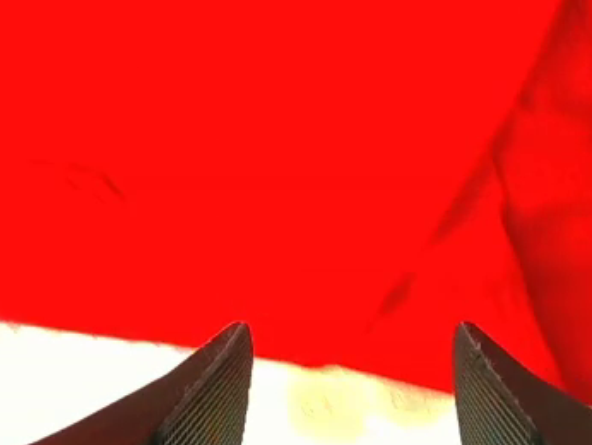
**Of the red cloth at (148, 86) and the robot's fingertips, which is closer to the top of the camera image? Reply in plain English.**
The red cloth at (148, 86) is nearer the top of the camera image than the robot's fingertips.

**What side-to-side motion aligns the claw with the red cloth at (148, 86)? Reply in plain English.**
The left-right offset of the red cloth at (148, 86) with respect to the end effector is 8.4cm left.

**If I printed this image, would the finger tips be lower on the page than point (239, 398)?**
No.

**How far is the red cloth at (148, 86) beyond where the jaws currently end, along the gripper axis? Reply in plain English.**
Looking down the gripper's axis, the fingertips are behind the red cloth at (148, 86) by 14.6cm.

